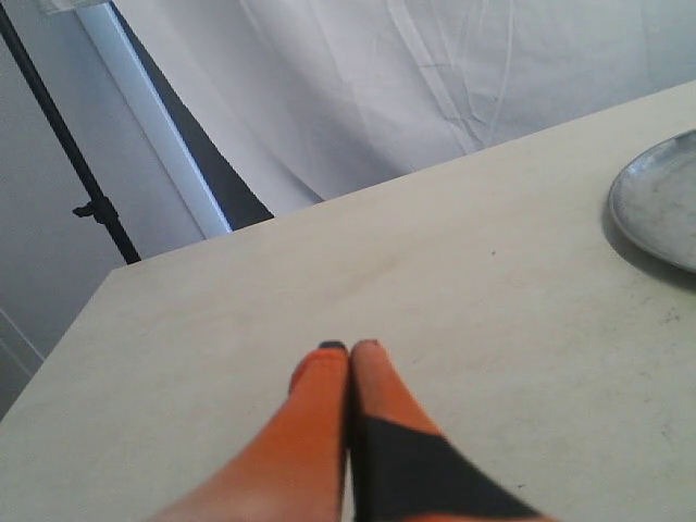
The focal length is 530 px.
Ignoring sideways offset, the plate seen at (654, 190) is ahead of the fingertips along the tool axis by 350 mm.
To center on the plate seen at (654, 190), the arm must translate right.
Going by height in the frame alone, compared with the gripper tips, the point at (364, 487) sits lower.
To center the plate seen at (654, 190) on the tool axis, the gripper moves 264 mm to the right and 55 mm down.
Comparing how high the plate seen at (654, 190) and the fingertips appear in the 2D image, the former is higher.
